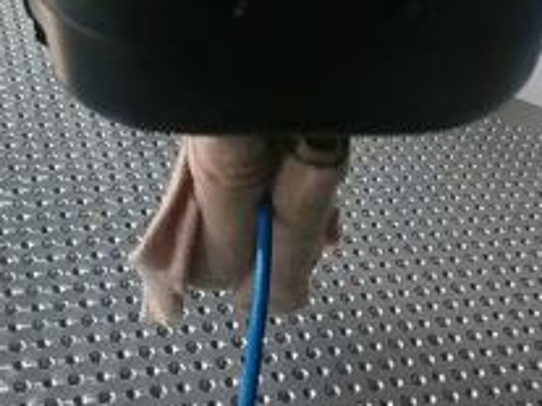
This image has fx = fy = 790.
Camera-to-pixel x=176, y=333 range? Give it in m.
=> I'd estimate 0.466 metres.
what's the gap in depth from pixel x=430, y=388 to pixel x=420, y=260
Give it in m.
=> Around 0.102 metres, I think.
Estimate the camera's range to pixel x=11, y=61. Give it in m.
=> Around 0.680 metres.
Tell me the distance between pixel x=276, y=404 and pixel x=354, y=341. Give it in m.
=> Close to 0.077 metres.
Find the depth of pixel x=210, y=388. Give it in m.
=> Depth: 0.441 metres.
Estimate the camera's range to pixel x=276, y=404. Give it in m.
=> Somewhere near 0.439 metres.
